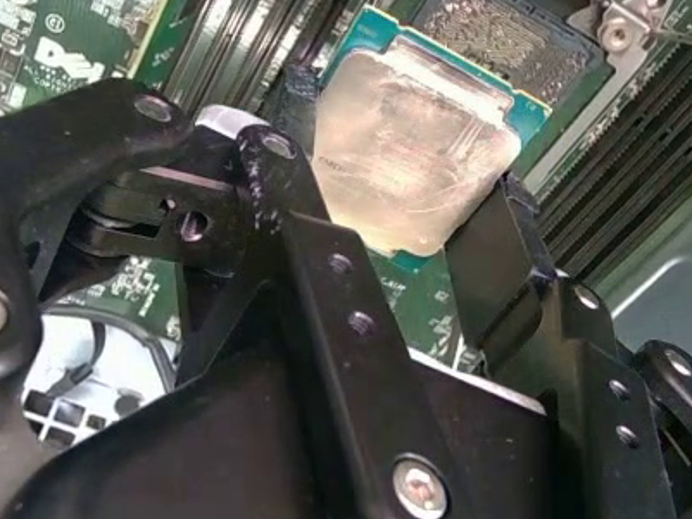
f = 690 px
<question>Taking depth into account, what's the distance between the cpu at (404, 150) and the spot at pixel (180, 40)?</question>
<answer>~7.4 cm.</answer>
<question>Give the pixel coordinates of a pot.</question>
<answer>Not in view.</answer>
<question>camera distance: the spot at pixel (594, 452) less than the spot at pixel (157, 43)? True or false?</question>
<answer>True.</answer>
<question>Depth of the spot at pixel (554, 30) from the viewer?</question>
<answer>~17.9 cm.</answer>
